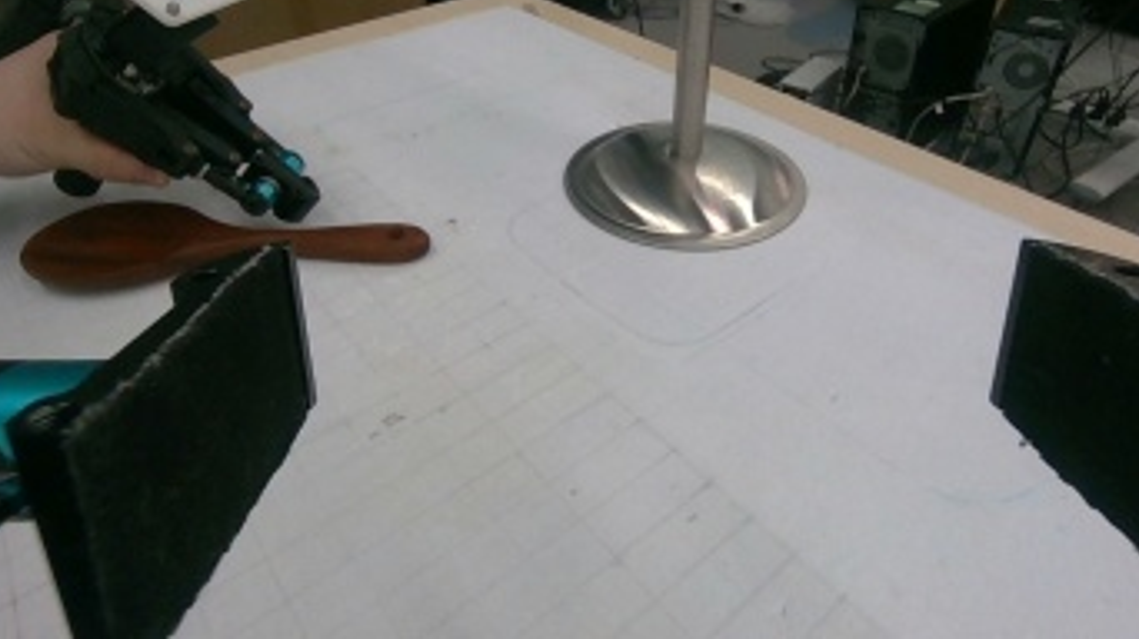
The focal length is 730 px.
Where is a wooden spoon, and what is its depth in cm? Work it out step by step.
Pixel: (118, 244)
Edges: (24, 246), (427, 246)
Apparent size = 427 - 24 = 403 px
Actual size ≈ 21.7 cm
Distance from the camera = focal length * actual size / apparent size = 730 * 21.7 / 403 = 39.3 cm
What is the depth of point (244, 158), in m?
0.401
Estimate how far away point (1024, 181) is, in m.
1.619
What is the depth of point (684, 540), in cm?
25.4
